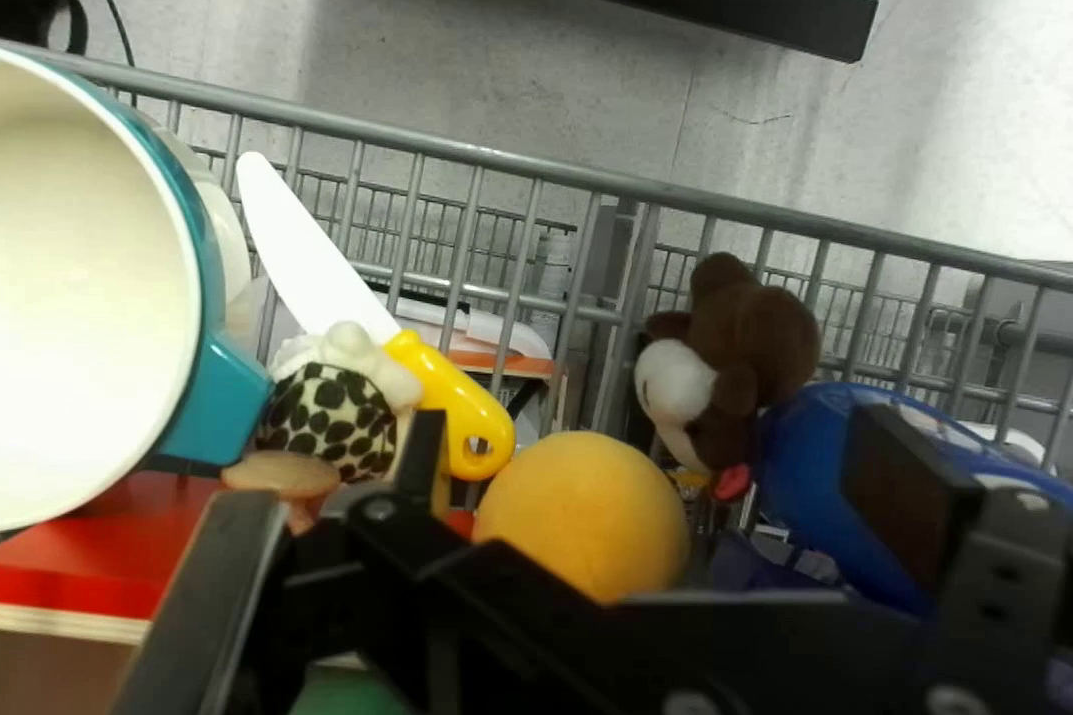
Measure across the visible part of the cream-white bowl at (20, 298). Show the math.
Actual size ≈ 11.1 cm
Edge pixels: (76, 75), (76, 507)
Size in the image = 507 - 75 = 432 px
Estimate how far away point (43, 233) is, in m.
0.217
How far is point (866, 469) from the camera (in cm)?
15.2
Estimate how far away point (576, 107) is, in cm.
95.2
